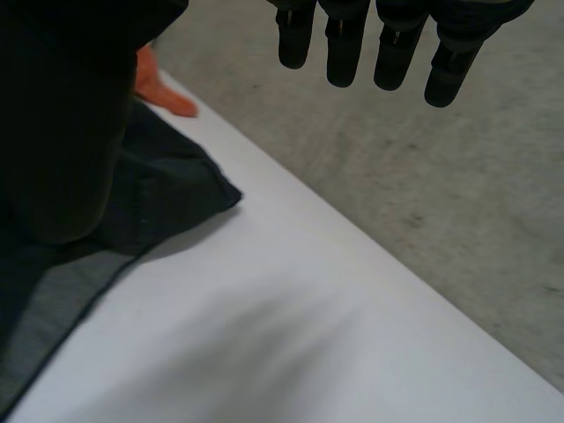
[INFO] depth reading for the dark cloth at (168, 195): 295 millimeters
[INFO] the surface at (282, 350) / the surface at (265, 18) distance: 663 millimeters
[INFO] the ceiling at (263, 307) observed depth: No ceiling visible
